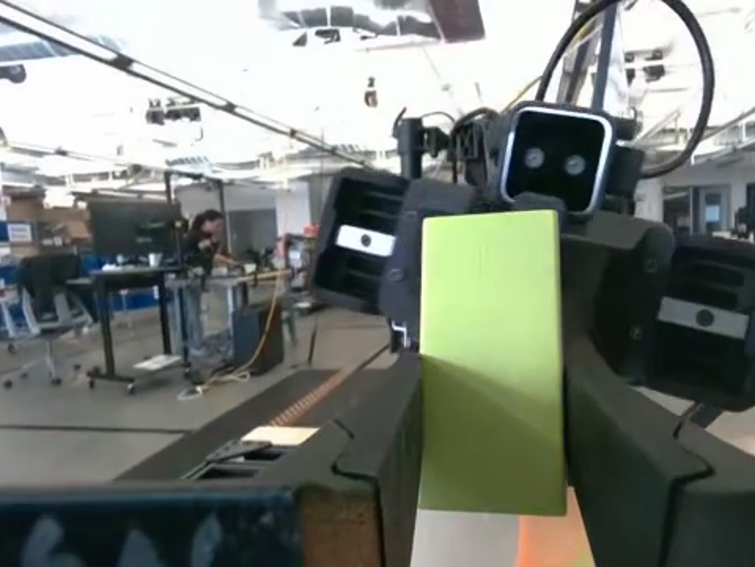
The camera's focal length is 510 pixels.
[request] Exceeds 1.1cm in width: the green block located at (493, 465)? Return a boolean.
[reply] true
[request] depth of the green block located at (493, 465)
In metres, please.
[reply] 0.098m
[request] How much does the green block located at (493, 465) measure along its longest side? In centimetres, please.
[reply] 5.9cm
